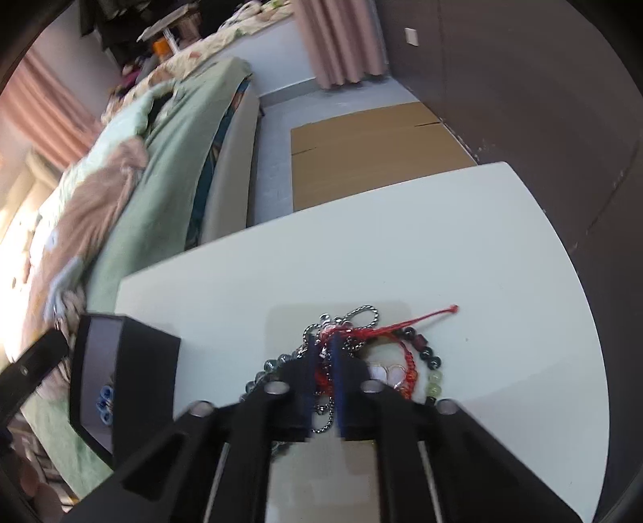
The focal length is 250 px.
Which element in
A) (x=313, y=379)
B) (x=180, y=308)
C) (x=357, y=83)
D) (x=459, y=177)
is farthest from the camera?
(x=357, y=83)

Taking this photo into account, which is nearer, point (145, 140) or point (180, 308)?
point (180, 308)

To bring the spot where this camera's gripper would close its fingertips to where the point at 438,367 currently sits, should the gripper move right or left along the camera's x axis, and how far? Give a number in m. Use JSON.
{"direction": "right", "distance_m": 0.063}

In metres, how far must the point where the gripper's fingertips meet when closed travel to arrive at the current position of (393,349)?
0.040

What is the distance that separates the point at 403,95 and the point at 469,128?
565 mm

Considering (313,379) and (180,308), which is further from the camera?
(180,308)

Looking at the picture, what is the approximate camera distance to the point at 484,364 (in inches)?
4.37

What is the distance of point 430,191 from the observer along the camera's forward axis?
0.557 feet

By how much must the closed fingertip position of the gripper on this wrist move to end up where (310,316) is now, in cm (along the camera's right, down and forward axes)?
(-0.8, -1.1, 2.7)

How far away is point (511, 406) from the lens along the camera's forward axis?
94 millimetres

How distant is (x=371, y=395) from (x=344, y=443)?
70mm

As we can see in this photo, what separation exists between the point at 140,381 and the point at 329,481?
0.140 metres

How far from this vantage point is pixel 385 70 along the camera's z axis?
42.63 inches

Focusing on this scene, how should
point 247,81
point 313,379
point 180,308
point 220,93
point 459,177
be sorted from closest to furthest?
point 313,379 → point 459,177 → point 180,308 → point 220,93 → point 247,81

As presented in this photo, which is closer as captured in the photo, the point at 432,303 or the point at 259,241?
the point at 432,303

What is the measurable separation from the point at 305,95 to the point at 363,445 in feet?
5.564

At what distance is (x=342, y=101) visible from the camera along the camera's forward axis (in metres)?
1.110

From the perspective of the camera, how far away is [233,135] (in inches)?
28.54

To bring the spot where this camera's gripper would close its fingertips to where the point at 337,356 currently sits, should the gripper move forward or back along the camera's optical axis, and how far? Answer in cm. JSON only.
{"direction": "back", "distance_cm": 3.1}

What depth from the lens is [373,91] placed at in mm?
1092

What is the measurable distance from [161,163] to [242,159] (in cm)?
42.1

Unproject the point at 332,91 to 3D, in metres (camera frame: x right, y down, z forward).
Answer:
(0.067, -1.123, 1.206)

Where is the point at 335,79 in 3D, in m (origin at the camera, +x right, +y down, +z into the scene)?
(0.081, -1.124, 1.090)

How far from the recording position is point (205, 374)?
0.158 m

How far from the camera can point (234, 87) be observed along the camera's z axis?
31.23 inches

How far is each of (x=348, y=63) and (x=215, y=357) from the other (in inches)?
59.19

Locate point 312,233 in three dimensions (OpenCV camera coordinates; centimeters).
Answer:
(-0.7, -3.2, 18.4)
